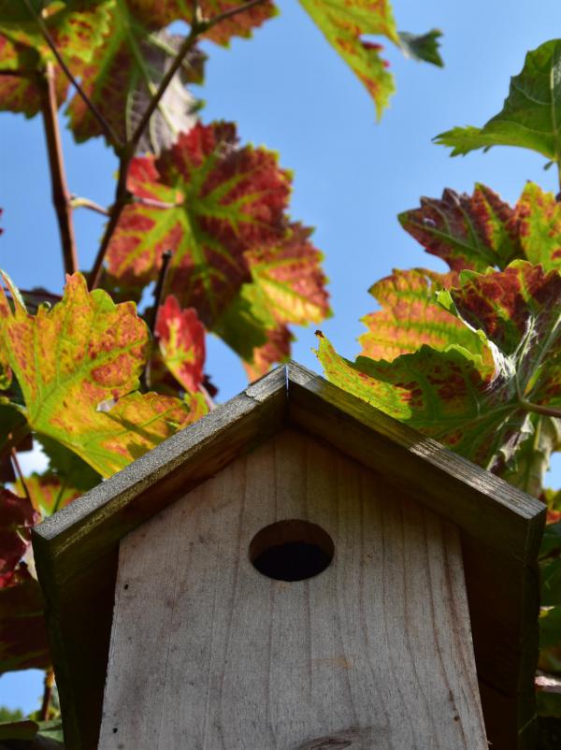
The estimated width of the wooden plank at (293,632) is 120 mm.
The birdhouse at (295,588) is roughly 172 mm across.
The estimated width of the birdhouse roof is 182 mm.
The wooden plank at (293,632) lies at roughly 559 mm from the camera.
